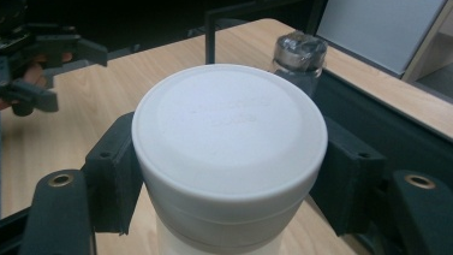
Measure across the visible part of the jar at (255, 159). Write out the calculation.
Real size ~ 4.8 cm
Edge pixels: (138, 159), (322, 159)
Size in the image = 322 - 138 = 184 px
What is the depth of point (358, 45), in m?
1.599
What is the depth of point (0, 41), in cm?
26.6
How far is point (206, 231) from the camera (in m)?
0.069
